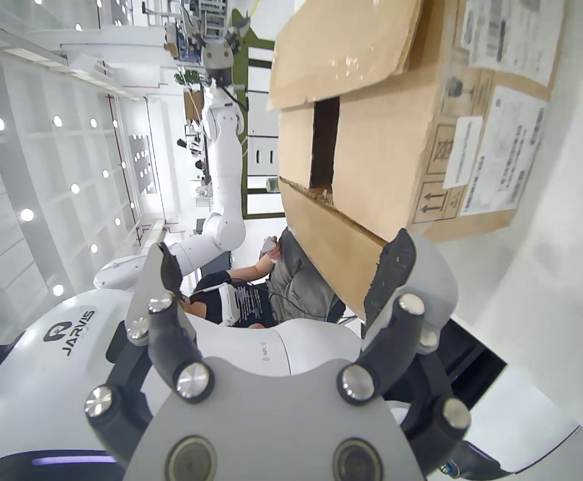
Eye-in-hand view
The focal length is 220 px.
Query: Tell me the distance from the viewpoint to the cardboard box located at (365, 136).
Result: ~0.6 feet
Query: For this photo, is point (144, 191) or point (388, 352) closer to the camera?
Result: point (388, 352)
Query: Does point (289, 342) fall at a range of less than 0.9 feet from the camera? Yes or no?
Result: no
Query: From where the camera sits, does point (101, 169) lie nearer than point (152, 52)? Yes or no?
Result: no
